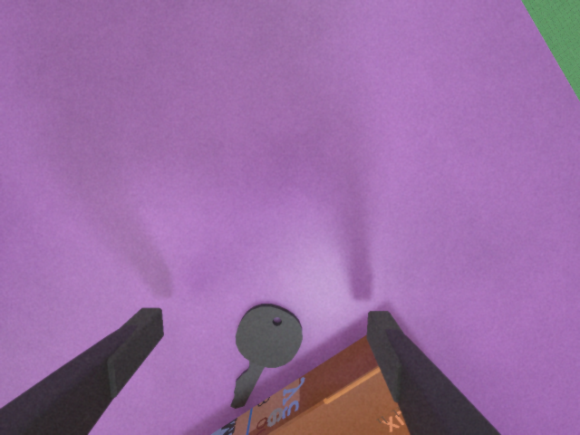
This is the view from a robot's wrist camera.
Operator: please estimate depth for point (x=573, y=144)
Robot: 0.106 m
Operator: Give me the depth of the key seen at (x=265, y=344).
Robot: 0.119 m
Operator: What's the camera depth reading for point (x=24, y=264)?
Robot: 0.117 m
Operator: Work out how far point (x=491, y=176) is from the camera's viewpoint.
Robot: 0.108 m
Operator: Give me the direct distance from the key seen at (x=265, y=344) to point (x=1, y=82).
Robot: 0.145 m
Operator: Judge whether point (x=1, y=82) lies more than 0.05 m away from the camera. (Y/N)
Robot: Y
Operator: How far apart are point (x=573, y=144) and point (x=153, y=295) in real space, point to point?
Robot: 0.179 m
